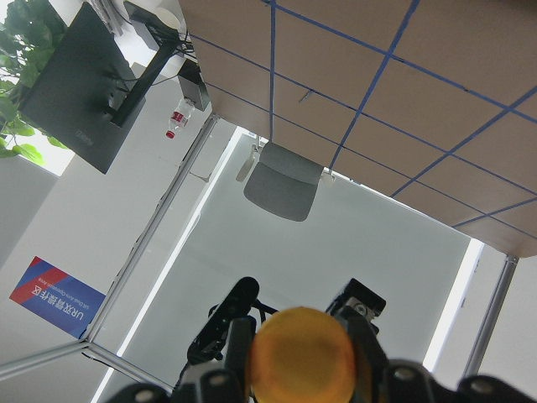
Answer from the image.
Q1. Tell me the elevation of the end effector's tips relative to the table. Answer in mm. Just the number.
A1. 494

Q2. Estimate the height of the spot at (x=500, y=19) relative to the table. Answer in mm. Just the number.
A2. 0

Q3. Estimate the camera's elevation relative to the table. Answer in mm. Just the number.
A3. 480

